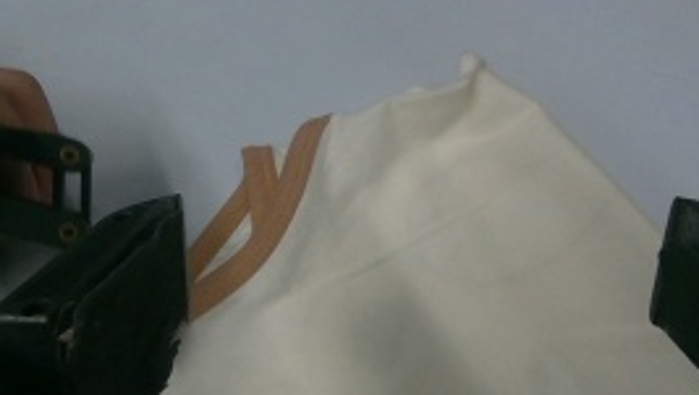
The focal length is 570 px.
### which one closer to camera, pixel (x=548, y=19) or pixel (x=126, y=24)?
Pixel (x=548, y=19)

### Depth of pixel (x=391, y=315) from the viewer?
~186mm

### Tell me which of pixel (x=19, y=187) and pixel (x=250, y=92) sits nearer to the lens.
Pixel (x=19, y=187)

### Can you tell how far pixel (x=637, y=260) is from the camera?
~182mm

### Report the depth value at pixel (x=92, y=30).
~304mm

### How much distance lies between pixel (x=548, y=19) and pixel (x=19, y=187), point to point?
~218mm

